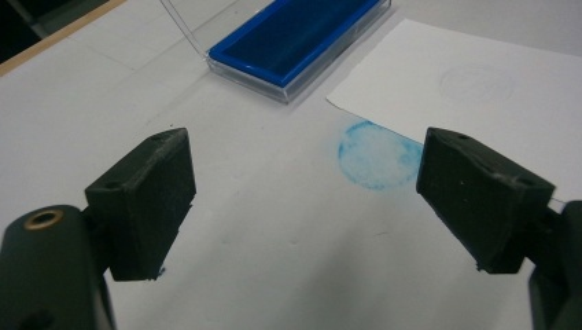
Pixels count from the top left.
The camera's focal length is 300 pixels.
Find the depth of the spot at pixel (95, 94). -> roughly 26.4 centimetres
I need the actual distance from the spot at pixel (460, 28) to the spot at pixel (137, 274), not the on-screen one. -> roughly 25.1 centimetres
From the viewpoint of this shot, is the spot at pixel (460, 28) under 10 centimetres away? -> no
Could you estimate how far the spot at pixel (398, 30) is from the camera? -> roughly 23.0 centimetres
Out of the spot at pixel (365, 237) and the spot at pixel (118, 94), which one is the farther away? -> the spot at pixel (118, 94)
Can you tell how far the spot at pixel (514, 217) is from the camera? -> roughly 6.6 centimetres
For the log: distance between the spot at pixel (118, 94) and the spot at pixel (514, 217)? -> roughly 28.5 centimetres
How far is the spot at pixel (95, 94) from the spot at pixel (365, 237)? -> roughly 26.3 centimetres
